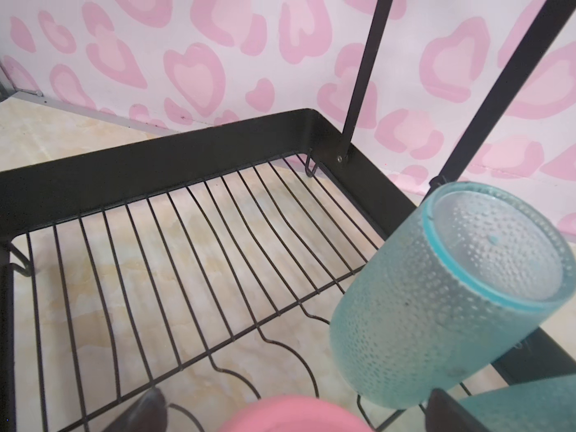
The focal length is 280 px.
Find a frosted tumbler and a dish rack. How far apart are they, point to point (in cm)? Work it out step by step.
Frosted tumbler: at (472, 273), depth ≈ 9.5 cm
Dish rack: at (243, 215), depth ≈ 26.1 cm
Offset in the image plane ≈ 11.4 cm
Depth offset = 26.1 - 9.5 = 16.6 cm
Straight-line distance = sqrt(offset in the image plane^2 + depth offset^2) = sqrt(11.4^2 + 16.6^2) = 20.1 cm
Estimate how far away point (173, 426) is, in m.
0.16
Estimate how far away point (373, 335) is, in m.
0.14
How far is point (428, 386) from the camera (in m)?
0.14
